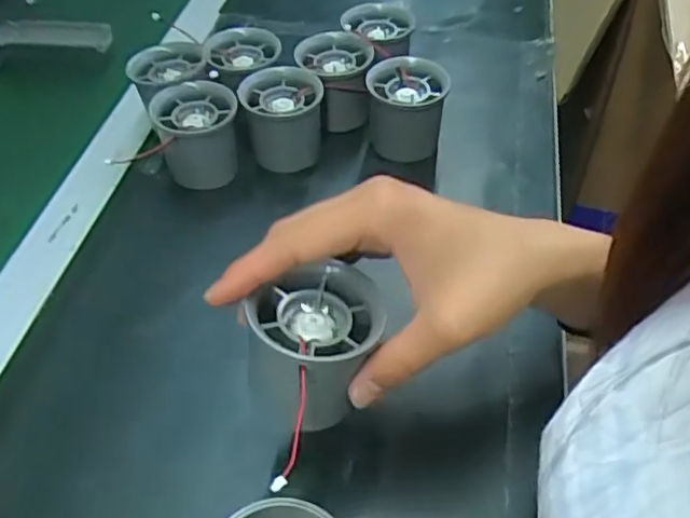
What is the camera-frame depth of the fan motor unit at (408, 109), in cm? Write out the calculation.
Edges: (408, 56), (408, 163)
Physical size parallel to the image plane ≈ 7.5 cm
Size in the image = 163 - 56 = 107 px
Focal length ≈ 660 px
Distance from the camera = focal length * physical size / size in the image = 660 * 7.5 / 107 = 46.3 cm
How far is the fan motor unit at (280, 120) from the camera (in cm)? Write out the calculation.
Edges: (280, 66), (280, 173)
Physical size parallel to the image plane ≈ 7.3 cm
Size in the image = 173 - 66 = 107 px
Distance from the camera = focal length * physical size / size in the image = 660 * 7.3 / 107 = 45.0 cm
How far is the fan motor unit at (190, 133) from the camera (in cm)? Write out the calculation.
Edges: (195, 80), (194, 189)
Physical size parallel to the image plane ≈ 7.3 cm
Size in the image = sqrt((195 - 194)^2 + (189 - 80)^2) = 109 px
Distance from the camera = focal length * physical size / size in the image = 660 * 7.3 / 109 = 44.2 cm
